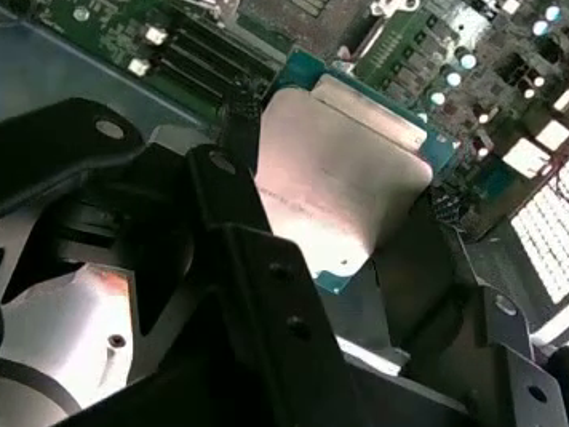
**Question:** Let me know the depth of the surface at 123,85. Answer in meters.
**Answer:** 0.357 m

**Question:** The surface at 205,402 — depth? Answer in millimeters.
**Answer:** 73 mm

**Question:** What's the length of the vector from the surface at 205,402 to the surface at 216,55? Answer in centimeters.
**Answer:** 30.2 cm

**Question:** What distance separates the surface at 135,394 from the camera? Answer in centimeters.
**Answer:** 7.0 cm

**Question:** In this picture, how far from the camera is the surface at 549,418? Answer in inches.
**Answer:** 3.4 in

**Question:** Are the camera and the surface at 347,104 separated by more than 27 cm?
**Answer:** no

